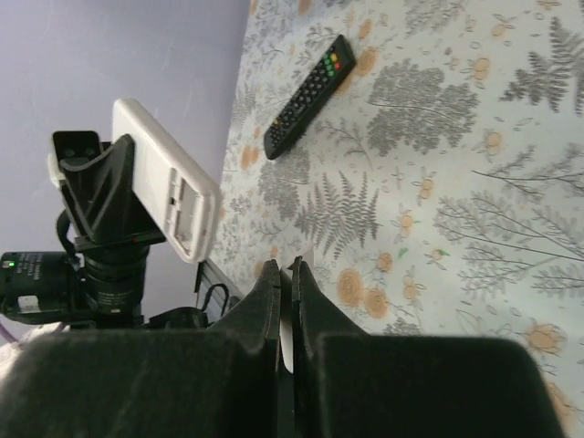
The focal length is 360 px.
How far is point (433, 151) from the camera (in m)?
0.293
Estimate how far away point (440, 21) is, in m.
0.298
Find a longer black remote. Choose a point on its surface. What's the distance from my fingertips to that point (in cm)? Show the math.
Where the fingertips would meet: at (289, 269), depth ~ 14.9 cm
Longer black remote: at (310, 93), depth ~ 43.5 cm
Ahead = object depth - fingertip depth = 43.5 - 14.9 = 28.6 cm
Right of the fingertips ~ 2.4 cm
Down from the fingertips ~ -17.6 cm
Straight-line distance = sqrt(ahead**2 + right**2 + down**2) = sqrt(28.6**2 + 2.4**2 + (-17.6)**2) = 33.7 cm
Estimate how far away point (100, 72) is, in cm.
64.2
